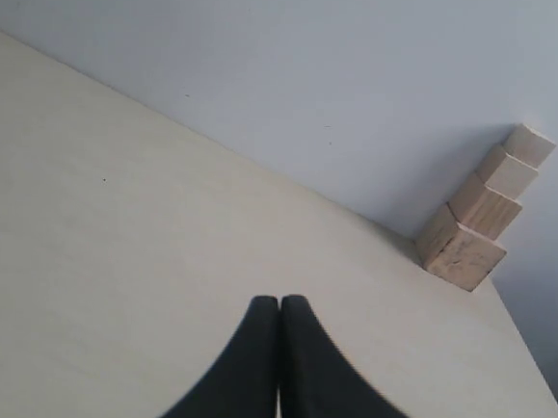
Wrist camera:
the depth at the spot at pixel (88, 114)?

55.1 centimeters

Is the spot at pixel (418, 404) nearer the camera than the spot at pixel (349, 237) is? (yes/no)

yes

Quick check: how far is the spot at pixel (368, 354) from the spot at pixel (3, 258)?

31.2 centimeters

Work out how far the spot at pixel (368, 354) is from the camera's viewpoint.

44.3 centimeters

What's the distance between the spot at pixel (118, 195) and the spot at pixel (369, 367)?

28.3 centimeters

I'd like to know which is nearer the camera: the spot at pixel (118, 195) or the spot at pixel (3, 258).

the spot at pixel (3, 258)

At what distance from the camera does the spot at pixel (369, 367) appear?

42.9 centimeters

